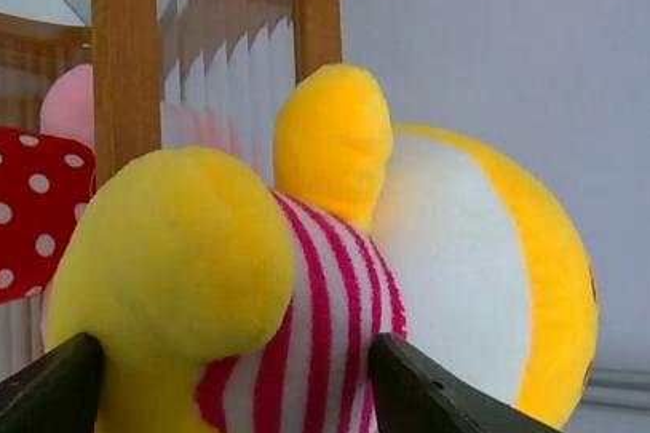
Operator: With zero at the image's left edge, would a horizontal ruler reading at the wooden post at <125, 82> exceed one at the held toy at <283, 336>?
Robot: No.
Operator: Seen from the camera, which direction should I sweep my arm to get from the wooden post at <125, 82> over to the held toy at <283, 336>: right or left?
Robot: Right.
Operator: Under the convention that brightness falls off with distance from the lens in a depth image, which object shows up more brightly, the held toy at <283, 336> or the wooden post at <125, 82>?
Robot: The held toy.
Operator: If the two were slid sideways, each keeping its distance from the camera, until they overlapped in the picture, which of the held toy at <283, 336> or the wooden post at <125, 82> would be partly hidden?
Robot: The wooden post.
